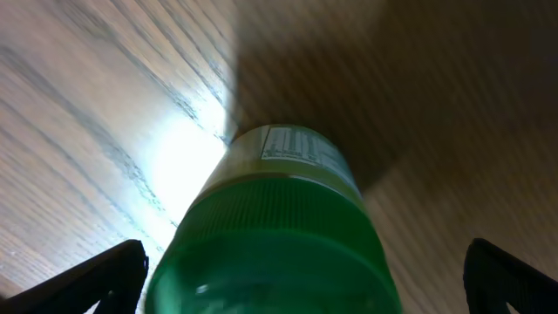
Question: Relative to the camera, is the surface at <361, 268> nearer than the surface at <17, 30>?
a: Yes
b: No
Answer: a

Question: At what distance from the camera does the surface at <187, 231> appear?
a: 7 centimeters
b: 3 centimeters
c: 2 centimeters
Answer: a

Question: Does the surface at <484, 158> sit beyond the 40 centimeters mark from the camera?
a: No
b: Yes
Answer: a

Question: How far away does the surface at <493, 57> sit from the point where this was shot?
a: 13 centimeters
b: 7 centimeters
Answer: a

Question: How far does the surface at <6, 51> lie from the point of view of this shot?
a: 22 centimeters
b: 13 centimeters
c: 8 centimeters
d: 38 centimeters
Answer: b

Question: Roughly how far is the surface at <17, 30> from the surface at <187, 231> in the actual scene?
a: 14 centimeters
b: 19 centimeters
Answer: a

